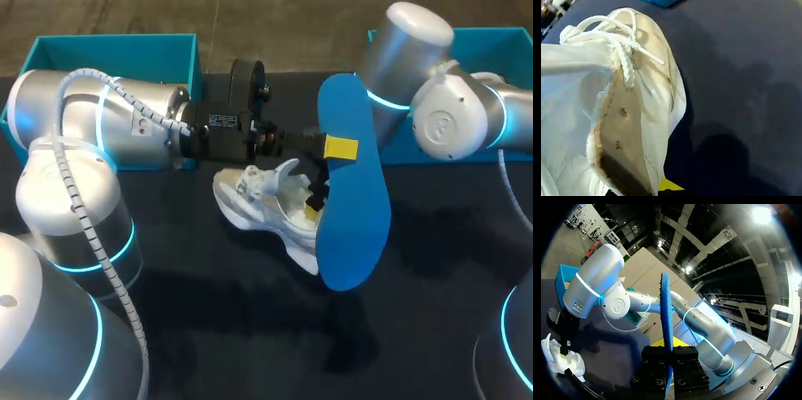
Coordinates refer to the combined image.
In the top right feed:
Depth-wise, pixel x=693, y=75 or pixel x=669, y=32: which comes first?
Pixel x=693, y=75
Depth-wise, pixel x=673, y=24 or pixel x=689, y=71: which comes first?
Pixel x=689, y=71
Depth-wise, pixel x=658, y=24 or pixel x=721, y=192: which comes first?
Pixel x=721, y=192
Depth reading at pixel x=774, y=150?
15.1 centimetres
